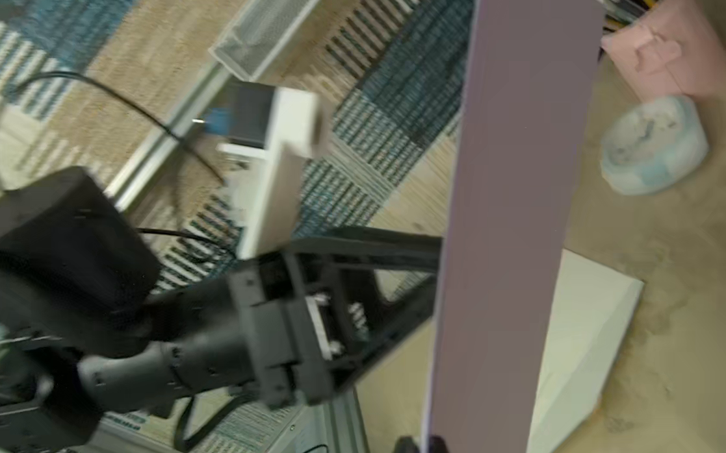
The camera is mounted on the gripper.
Query: How far would I have to move to get from the surface at 345,92 to the surface at 373,130 in a straight line in mm? Answer in JSON.
Result: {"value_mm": 65}
Query: How far would I have to move to get from the surface at 665,96 to the surface at 257,255 in a straight line in mm? Answer in JSON.
Result: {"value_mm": 429}
Query: How far would I have to move to get from the surface at 724,426 to the surface at 164,21 in a straight line in mm? Answer in JSON.
Result: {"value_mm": 668}
